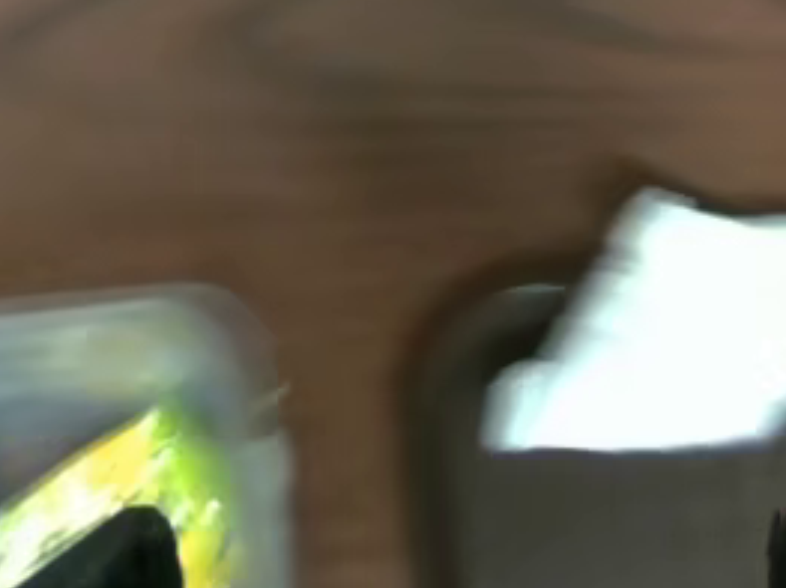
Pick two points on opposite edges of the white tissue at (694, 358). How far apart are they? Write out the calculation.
True size: about 6.9 cm
Edges: (694, 210), (694, 446)
Apparent size = 446 - 210 = 236 px
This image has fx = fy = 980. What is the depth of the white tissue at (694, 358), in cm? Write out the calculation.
Distance from the camera = focal length * true size / apparent size = 980 * 6.9 / 236 = 28.7 cm
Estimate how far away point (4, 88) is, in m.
0.338
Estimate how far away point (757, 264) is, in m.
0.291
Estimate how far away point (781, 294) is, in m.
0.292
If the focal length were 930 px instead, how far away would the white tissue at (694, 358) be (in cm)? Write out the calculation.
Distance from the camera = focal length * true size / apparent size = 930 * 6.9 / 236 = 27.2 cm
